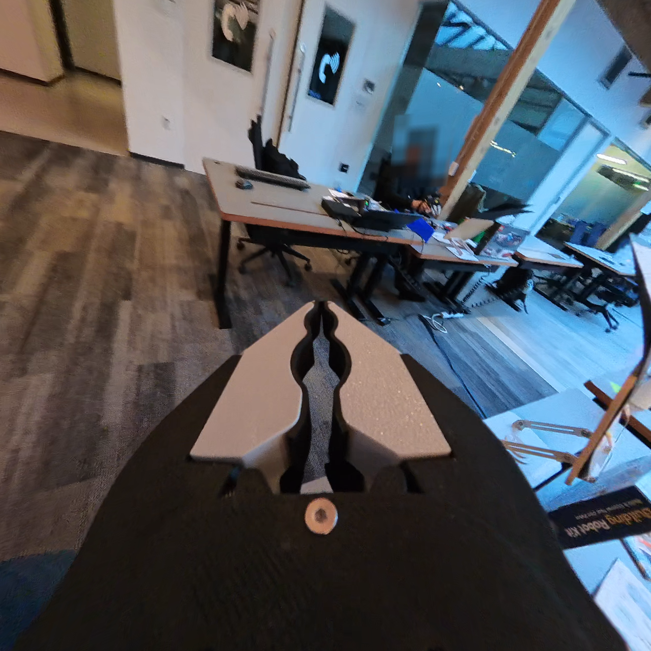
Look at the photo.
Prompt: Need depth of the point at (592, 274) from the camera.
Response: roughly 414 cm

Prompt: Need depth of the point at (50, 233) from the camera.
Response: roughly 182 cm

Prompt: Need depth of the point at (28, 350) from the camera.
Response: roughly 122 cm

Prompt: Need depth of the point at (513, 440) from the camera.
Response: roughly 71 cm

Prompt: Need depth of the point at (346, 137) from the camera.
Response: roughly 400 cm

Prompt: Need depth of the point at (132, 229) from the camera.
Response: roughly 216 cm

